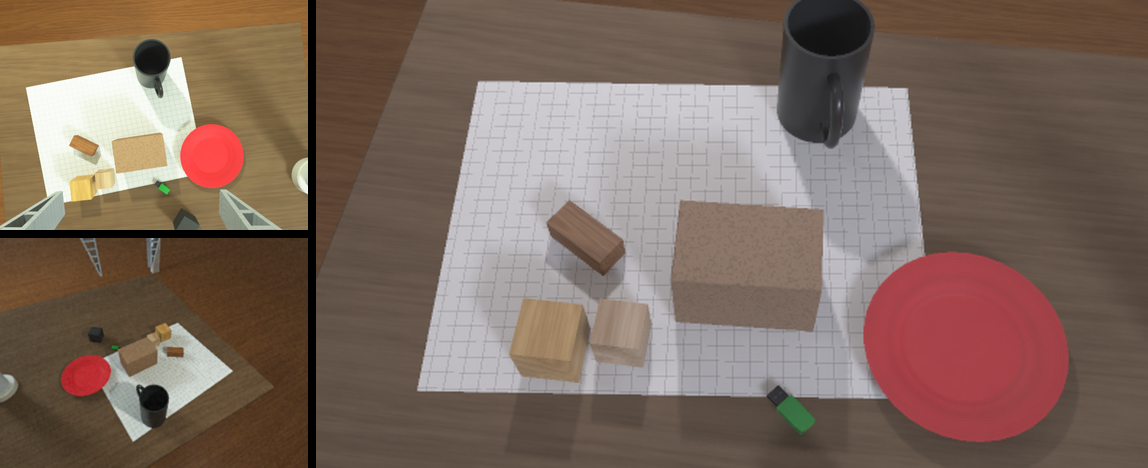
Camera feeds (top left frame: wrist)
Given the gripper's current pointing direction, how far ahead of the fingertips is the box at (139, 153)?
About 256 mm, forward only.
Work out how far the gripper fingertips are from the plug at (162, 187).
The fingertips are 344 mm from the plug at (162, 187).
Along the gripper's pointing direction, how far is the fingertip plane from the cube at (185, 224)?
About 262 mm along the axis.
lateral/vertical alignment correction for the mug at (151, 64)
It needs 2 mm right and 141 mm up.
